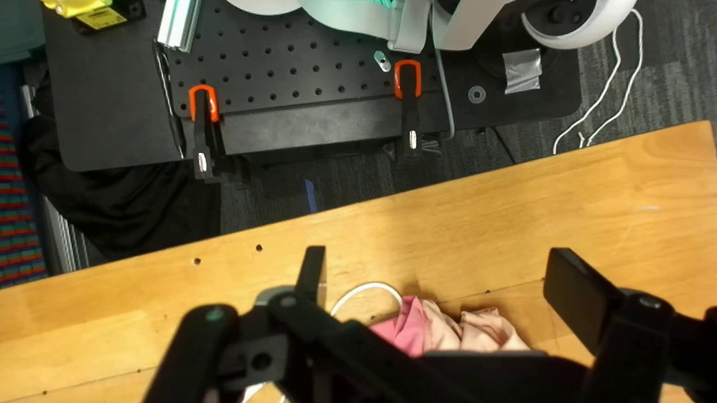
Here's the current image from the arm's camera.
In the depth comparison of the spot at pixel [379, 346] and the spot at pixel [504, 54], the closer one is the spot at pixel [379, 346].
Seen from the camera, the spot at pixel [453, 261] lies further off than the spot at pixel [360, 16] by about 0.082 m.
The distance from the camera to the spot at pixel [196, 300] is 0.519 m.
